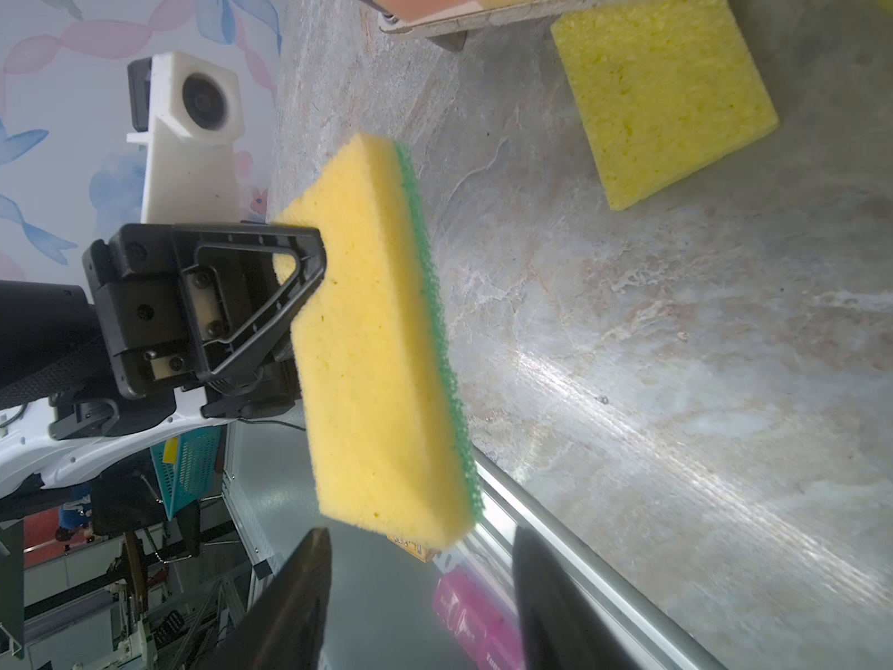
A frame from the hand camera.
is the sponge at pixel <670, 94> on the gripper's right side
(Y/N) Y
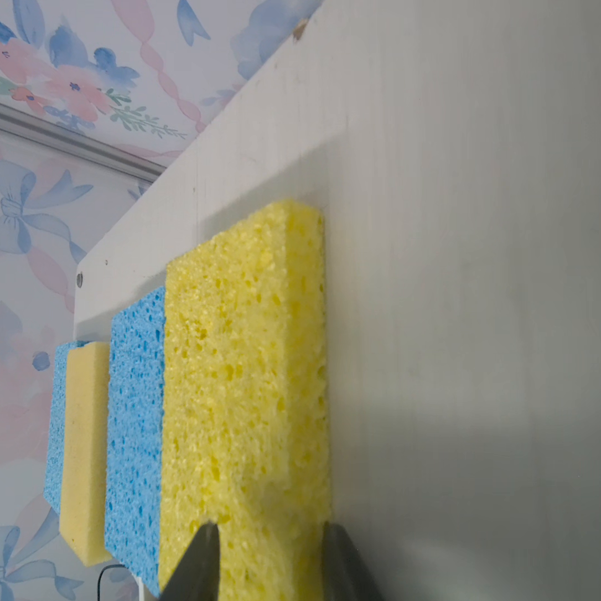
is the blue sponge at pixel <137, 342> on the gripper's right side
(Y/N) N
